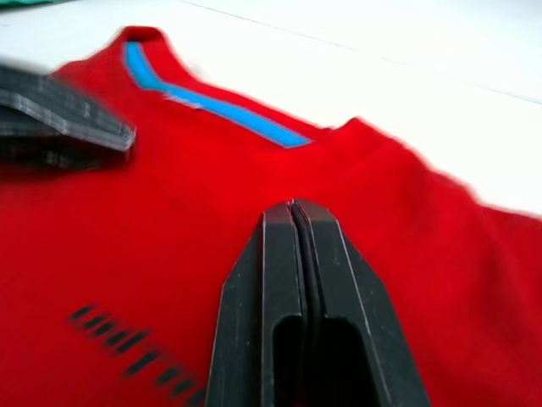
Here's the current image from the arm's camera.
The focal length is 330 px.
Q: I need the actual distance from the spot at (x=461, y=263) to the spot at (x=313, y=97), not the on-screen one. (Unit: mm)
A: That's roughly 116mm.
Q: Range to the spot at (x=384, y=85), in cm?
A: It's about 19cm away.
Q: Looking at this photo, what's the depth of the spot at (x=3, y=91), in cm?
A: I'd estimate 10cm.
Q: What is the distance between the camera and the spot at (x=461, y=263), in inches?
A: It's 4in away.
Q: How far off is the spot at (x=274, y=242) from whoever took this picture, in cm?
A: 7cm.
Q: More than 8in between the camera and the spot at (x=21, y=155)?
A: No.
